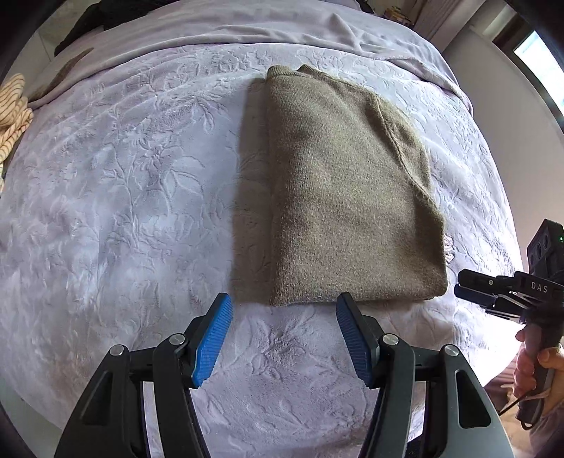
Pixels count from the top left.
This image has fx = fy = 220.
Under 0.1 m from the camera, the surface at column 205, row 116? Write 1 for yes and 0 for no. 0
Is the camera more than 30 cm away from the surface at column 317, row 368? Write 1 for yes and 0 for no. 0
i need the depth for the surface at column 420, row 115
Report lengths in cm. About 30.9 cm.
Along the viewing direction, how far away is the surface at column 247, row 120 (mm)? About 235 mm.
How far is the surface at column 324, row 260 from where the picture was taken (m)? About 0.176 m.
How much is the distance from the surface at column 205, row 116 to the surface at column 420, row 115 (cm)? About 38.1 cm.
